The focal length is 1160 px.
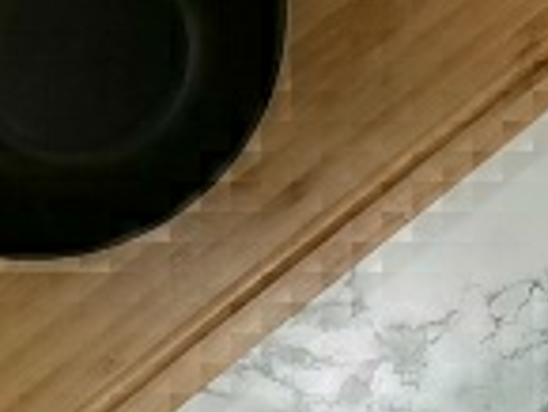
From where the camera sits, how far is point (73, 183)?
45.4cm

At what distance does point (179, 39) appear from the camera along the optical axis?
0.463m

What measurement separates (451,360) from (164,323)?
115 millimetres

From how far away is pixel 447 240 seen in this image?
473mm

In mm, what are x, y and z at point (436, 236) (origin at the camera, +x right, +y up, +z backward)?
(66, -12, -473)

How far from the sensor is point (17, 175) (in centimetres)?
45.3

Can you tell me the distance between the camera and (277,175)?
460 mm

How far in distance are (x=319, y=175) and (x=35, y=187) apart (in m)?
0.110

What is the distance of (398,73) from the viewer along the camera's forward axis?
463 mm

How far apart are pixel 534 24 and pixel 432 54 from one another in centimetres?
4.3

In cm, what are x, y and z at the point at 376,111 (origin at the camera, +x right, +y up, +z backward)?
(4.1, 3.8, -46.3)

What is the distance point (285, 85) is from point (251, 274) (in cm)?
7.6

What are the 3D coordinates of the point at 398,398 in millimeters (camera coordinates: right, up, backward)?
(49, -76, -469)

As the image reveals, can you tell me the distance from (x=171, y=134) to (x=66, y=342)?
0.293 feet

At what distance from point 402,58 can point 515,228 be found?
0.272 feet

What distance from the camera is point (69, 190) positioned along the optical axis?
1.482 feet

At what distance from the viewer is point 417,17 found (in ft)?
1.523

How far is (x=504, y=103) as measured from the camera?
0.464m
